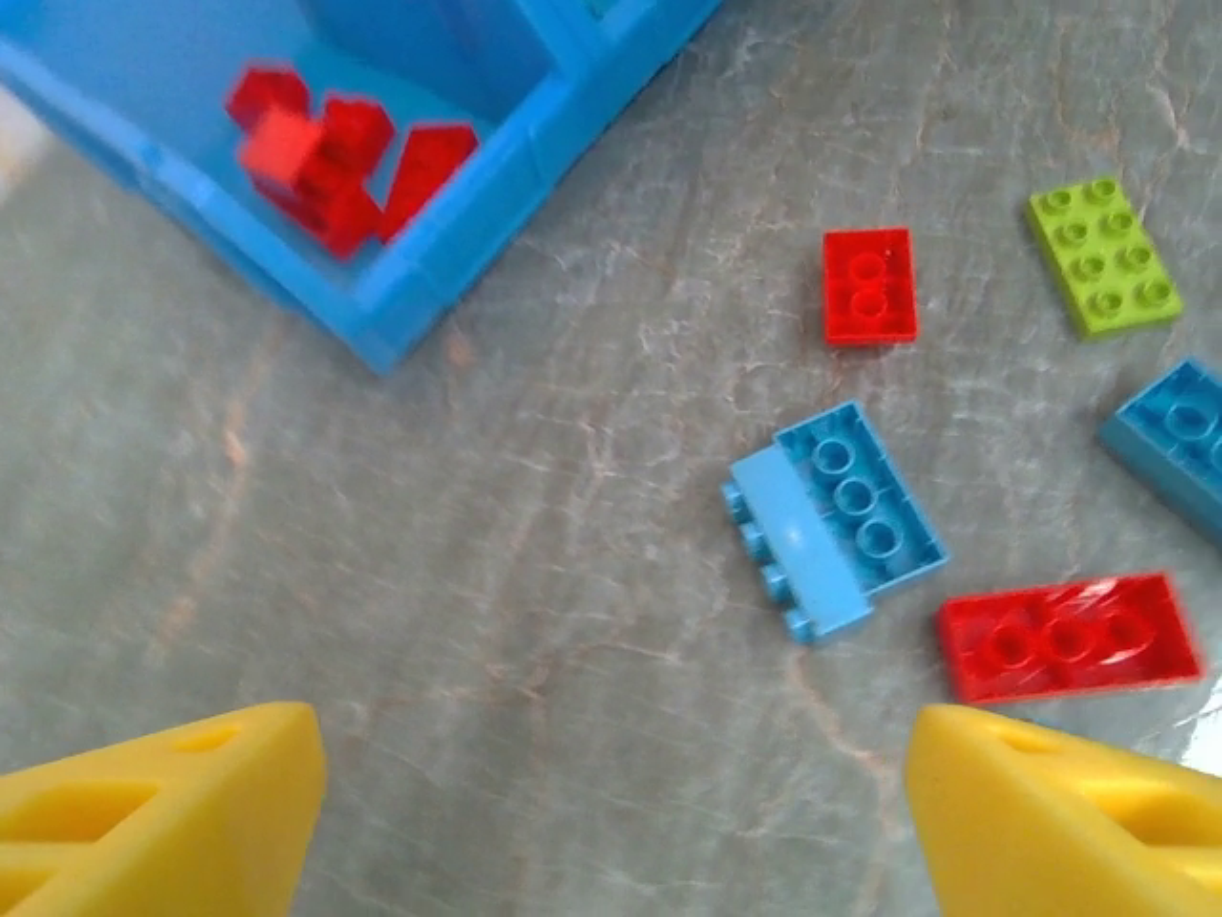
Should someone behind the camera, looking the same way, grab the light blue brick at column 835, row 520 with their right or left hand if they want to reach across their body? left
If the light blue brick at column 835, row 520 and the long red brick at column 1070, row 635 swapped places, which one would move rightward in the picture, the light blue brick at column 835, row 520 or the long red brick at column 1070, row 635? the light blue brick
To reach the yellow-green brick at column 1104, row 255 from the image centre, should the gripper move away from or towards the image's right edge? towards
Using only one horizontal arrow key, which one, left or right, walks a crosshair from the small red brick at column 869, row 285 onto the yellow-green brick at column 1104, row 255? right
If someone accidentally deleted half the image and the small red brick at column 869, row 285 survived, which half went, right or left? left
